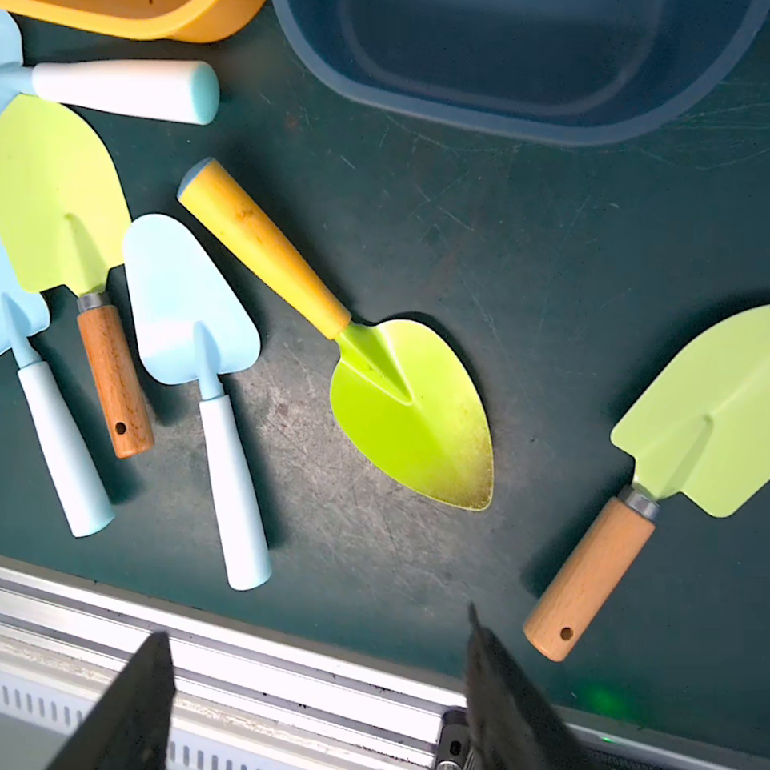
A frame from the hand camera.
Query: If the robot clears objects from right to left in the image, which does it pick first, the lime-green shovel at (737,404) or the wooden handle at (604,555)?
Result: the lime-green shovel
Query: If we cropped this photo down to only its right half, would the lime-green shovel still be in it?
Result: yes
Query: After spinning the image half a turn, is the wooden handle on the right-hand side?
Result: no
